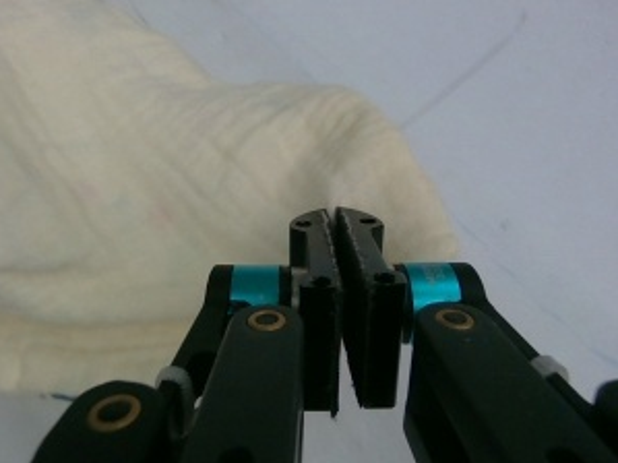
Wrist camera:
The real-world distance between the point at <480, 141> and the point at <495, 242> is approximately 0.041 m.
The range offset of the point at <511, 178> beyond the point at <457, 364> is 0.114 m.
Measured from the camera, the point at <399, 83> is 0.187 m away.
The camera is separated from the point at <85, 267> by 0.148 m.
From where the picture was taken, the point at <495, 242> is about 0.168 m away.
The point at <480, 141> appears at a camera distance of 0.180 m.
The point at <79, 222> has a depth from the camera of 0.155 m.
